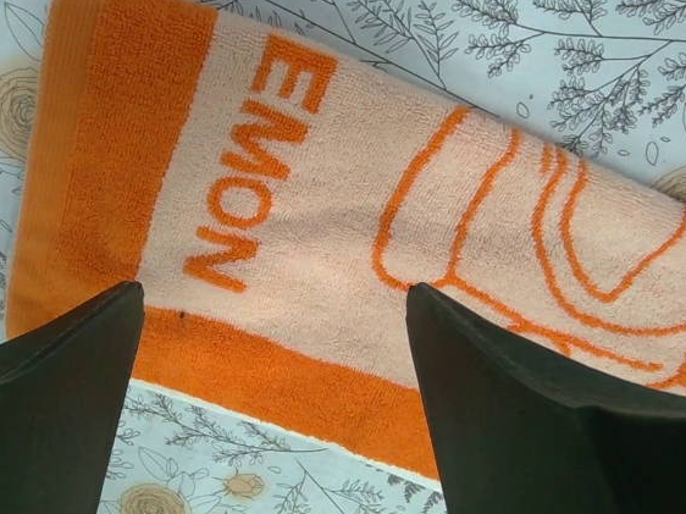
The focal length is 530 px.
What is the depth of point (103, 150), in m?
0.208
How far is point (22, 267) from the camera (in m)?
0.231
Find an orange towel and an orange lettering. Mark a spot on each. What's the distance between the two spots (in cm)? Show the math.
Orange towel: at (253, 178), depth ~ 21.3 cm
Orange lettering: at (308, 61), depth ~ 19.4 cm
Offset across the image ~ 4.7 cm
Depth offset = 21.3 - 19.4 = 1.9 cm
Distance = sqrt(offset across the image**2 + depth offset**2) = sqrt(4.7**2 + 1.9**2) = 5.1 cm
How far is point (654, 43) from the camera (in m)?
0.197
